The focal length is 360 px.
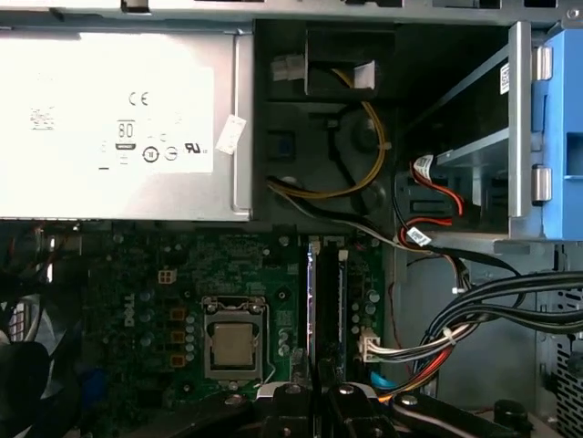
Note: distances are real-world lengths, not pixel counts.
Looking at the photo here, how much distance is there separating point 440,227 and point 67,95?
0.685 feet

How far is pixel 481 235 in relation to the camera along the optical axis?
0.562 ft

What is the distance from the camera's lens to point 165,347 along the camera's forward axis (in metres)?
0.286

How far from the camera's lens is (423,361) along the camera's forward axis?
244 millimetres

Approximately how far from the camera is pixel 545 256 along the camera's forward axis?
0.886 ft

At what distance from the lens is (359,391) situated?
0.107 meters

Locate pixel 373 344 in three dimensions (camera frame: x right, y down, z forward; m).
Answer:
(0.061, 0.088, 0.264)

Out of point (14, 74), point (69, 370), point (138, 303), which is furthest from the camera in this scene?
point (138, 303)

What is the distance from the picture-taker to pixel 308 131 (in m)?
0.299

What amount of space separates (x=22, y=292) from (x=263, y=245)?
158 millimetres

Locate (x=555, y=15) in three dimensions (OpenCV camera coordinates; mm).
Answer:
(104, -82, 140)

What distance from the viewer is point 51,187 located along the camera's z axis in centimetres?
14.5

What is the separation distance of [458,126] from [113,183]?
0.180 m

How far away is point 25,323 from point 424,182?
0.252m

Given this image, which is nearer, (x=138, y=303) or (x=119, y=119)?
(x=119, y=119)

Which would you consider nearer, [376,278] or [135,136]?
[135,136]

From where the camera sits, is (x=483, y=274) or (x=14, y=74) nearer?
(x=14, y=74)

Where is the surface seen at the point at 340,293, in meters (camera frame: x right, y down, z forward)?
(0.038, 0.053, 0.274)

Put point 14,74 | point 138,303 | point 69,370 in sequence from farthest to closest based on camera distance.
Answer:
1. point 138,303
2. point 69,370
3. point 14,74

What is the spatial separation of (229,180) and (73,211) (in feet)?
0.211

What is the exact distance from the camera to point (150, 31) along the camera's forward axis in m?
0.144

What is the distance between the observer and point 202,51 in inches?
5.72

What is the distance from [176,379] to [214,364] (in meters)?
0.034
